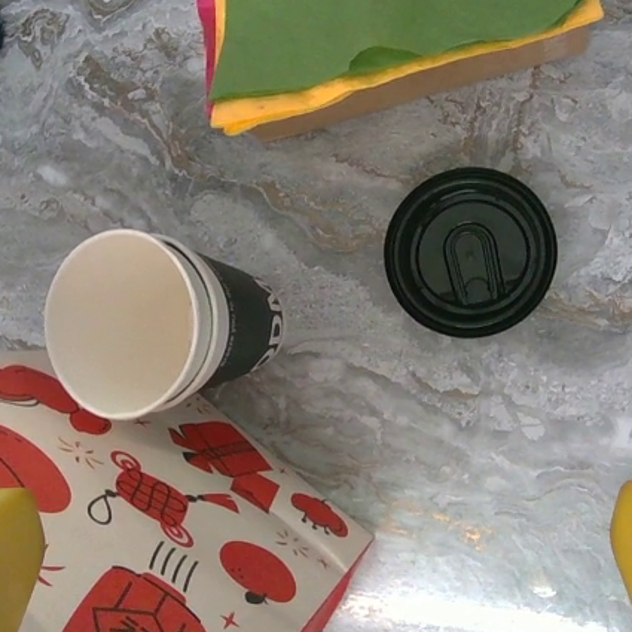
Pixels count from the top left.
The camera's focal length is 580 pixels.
1. If a robot asked for the leftmost of the round black lid and the open paper cup picked the round black lid, did it make a mistake?
a: yes b: no
a
2. If the robot exchanged the positions of the open paper cup and the round black lid, would the round black lid appear on the right or left of the open paper cup?
a: left b: right
a
